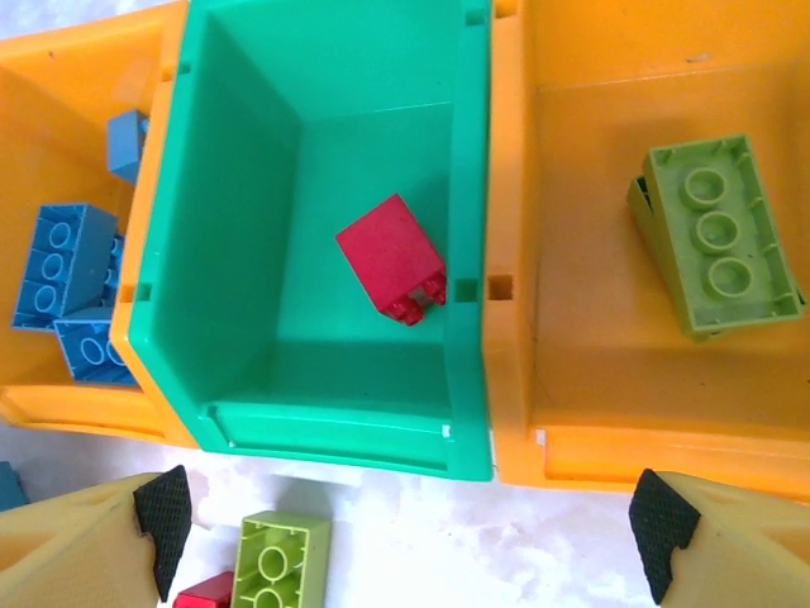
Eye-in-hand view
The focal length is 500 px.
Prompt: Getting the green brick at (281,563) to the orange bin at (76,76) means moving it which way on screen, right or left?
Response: Left

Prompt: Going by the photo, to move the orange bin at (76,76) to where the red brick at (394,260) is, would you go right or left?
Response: Right

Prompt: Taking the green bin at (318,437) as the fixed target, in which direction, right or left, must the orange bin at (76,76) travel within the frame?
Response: Right

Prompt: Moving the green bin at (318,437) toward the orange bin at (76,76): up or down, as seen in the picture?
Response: Up

